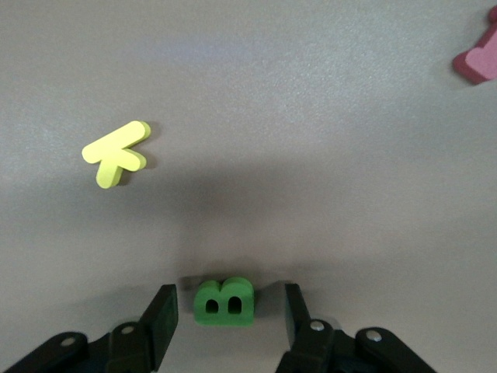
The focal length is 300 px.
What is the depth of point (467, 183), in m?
0.14
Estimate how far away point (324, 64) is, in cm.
13.7
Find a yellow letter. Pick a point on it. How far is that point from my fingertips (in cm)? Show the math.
Where the fingertips would meet: at (230, 297), depth ≈ 16.4 cm
Yellow letter: at (117, 152), depth ≈ 14.0 cm
Ahead = object depth - fingertip depth = 14.0 - 16.4 = -2.4 cm
Right of the fingertips ≈ -5.1 cm
Down from the fingertips ≈ -7.6 cm
Straight-line distance = √(ahead² + right² + down²) = √((-2.4)² + (-5.1)² + (-7.6)²) = 9.5 cm
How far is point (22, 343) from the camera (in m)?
0.17
